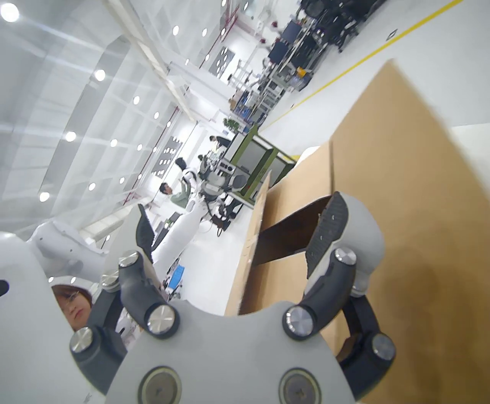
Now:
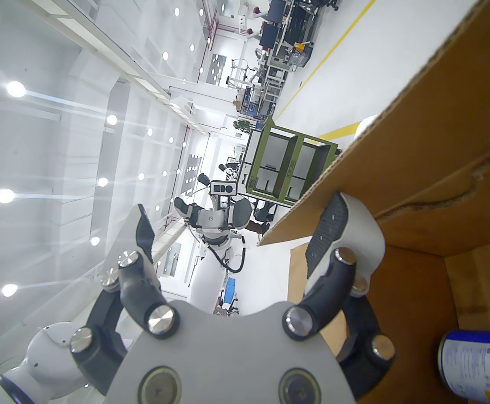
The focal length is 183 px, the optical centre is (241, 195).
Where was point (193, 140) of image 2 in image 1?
[179, 123]
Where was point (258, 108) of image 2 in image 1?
[251, 113]
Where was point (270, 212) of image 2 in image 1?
[234, 210]
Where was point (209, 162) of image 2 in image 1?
[189, 150]
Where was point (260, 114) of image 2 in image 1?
[250, 120]
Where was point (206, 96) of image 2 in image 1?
[205, 85]
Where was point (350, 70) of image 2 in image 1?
[332, 109]
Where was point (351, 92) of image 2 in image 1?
[327, 127]
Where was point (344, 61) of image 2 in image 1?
[331, 99]
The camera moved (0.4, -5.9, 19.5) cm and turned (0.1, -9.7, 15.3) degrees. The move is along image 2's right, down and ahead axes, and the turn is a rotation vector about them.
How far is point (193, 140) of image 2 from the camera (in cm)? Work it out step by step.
Same point in image 1: (179, 123)
Lens distortion: small
With the camera's turn undone = (179, 123) rotated by (-0.1, 9.7, -15.3) degrees = (196, 141)
Shift in x = 196 - 193 = 3 px, too small to triangulate
Depth by eye ≈ 711.5 cm
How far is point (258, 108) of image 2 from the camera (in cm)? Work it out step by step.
Same point in image 1: (251, 113)
Lens distortion: small
With the camera's turn undone = (251, 113) rotated by (-0.1, 9.7, -15.3) degrees = (260, 108)
Shift in x = 260 - 258 = 2 px, too small to triangulate
Depth by eye ≈ 558.6 cm
